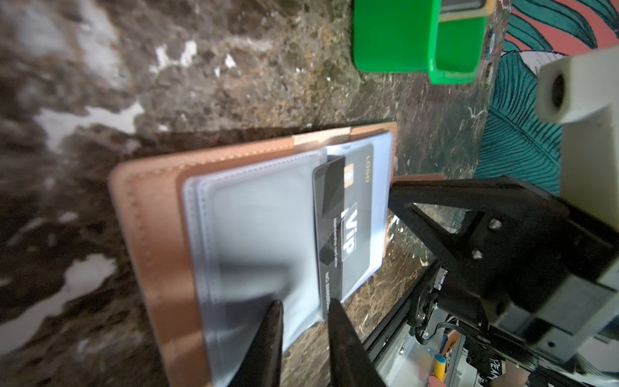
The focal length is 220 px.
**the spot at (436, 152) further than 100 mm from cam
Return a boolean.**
true

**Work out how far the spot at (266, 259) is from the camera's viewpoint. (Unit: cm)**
8.4 cm, roughly.

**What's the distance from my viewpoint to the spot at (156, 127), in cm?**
6.0 cm or so.

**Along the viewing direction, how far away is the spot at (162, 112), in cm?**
Depth: 6.1 cm.

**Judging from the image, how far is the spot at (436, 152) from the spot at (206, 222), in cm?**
About 26.8 cm, straight-line.

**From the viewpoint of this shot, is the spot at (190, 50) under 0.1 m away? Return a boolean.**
true

